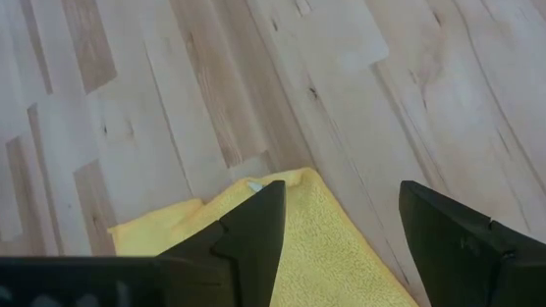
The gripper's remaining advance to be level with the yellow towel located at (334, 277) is 10.4 centimeters.
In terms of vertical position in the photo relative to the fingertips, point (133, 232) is further down.
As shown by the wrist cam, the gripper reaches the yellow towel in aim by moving down.
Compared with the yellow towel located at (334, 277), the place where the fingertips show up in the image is higher.
